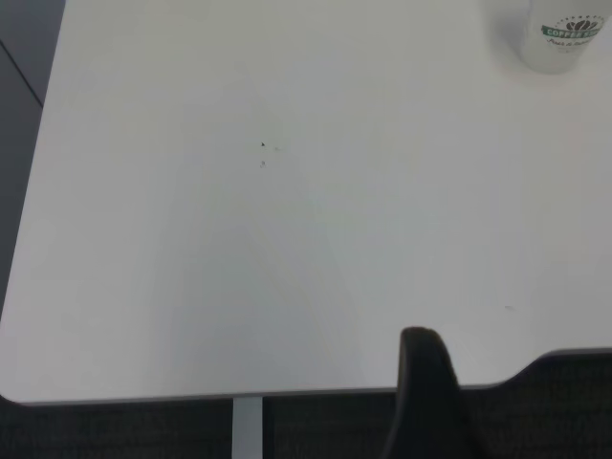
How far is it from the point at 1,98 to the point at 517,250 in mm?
782

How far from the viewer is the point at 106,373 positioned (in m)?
0.470

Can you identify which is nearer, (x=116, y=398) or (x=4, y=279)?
(x=116, y=398)

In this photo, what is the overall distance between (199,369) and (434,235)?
23.1 centimetres

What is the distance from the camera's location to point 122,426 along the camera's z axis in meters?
1.333

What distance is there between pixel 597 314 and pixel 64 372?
0.433 metres

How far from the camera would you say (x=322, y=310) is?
1.607 ft

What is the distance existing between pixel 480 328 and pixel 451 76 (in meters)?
0.268

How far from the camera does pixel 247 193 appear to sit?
543 mm

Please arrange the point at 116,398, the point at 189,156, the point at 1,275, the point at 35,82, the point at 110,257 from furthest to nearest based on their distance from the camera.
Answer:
the point at 35,82 → the point at 1,275 → the point at 189,156 → the point at 110,257 → the point at 116,398

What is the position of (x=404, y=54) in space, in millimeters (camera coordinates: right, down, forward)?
(97, -191, 615)

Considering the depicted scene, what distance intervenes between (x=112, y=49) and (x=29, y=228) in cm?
21.7

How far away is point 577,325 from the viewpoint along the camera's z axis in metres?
0.480

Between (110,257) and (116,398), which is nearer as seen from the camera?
(116,398)

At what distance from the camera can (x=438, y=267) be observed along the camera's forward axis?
1.660 feet

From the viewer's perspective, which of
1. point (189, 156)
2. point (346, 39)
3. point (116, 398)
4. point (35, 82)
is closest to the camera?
point (116, 398)

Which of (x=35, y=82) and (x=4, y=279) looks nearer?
(x=4, y=279)

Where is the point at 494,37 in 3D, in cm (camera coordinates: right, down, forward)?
(19.2, -21.0, 62.3)

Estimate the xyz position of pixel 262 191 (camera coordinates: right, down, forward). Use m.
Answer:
(-0.046, -0.042, 0.543)

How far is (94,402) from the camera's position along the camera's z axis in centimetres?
46.3

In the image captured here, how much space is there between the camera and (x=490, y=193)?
0.538 metres

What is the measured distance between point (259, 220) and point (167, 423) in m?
0.956

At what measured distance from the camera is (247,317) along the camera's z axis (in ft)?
1.601
